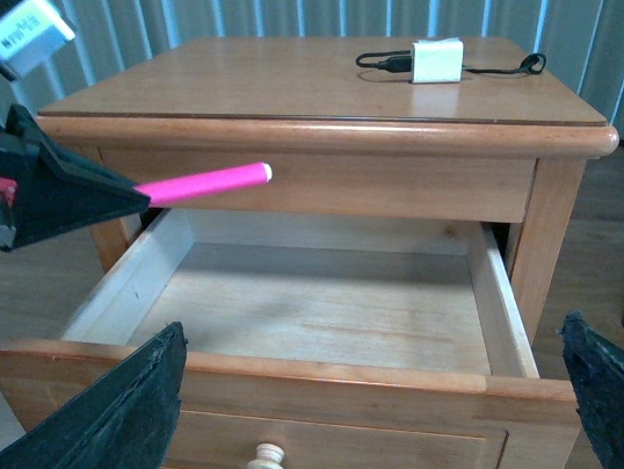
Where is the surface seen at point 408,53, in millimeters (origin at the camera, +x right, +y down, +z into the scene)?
(102, -191, 481)

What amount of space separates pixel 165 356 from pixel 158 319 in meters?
0.406

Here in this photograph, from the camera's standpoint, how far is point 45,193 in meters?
0.238

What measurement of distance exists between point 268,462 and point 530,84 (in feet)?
1.337

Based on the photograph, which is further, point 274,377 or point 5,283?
point 5,283

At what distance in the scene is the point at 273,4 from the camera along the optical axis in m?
1.454

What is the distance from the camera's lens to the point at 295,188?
0.406 metres

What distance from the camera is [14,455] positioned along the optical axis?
0.210 ft

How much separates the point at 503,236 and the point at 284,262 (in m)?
0.244

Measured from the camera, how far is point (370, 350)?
42.4cm

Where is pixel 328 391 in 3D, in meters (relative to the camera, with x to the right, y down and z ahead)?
(0.010, 0.093, 0.272)

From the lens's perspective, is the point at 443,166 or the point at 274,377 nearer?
the point at 274,377

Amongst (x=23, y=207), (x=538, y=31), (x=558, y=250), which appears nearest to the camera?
(x=23, y=207)

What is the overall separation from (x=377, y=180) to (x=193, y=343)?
0.759 ft

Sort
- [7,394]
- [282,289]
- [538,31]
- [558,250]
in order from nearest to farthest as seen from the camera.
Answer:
1. [7,394]
2. [558,250]
3. [282,289]
4. [538,31]

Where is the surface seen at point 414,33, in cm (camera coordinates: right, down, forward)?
(32.6, -63.9, 144.4)

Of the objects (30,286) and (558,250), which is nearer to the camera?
(558,250)

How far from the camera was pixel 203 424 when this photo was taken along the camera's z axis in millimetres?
308

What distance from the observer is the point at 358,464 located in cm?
30.6

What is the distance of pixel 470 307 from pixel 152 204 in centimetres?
32.7

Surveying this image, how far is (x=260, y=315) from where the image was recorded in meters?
0.473

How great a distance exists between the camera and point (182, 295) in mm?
502

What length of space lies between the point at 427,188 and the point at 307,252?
8.25 inches
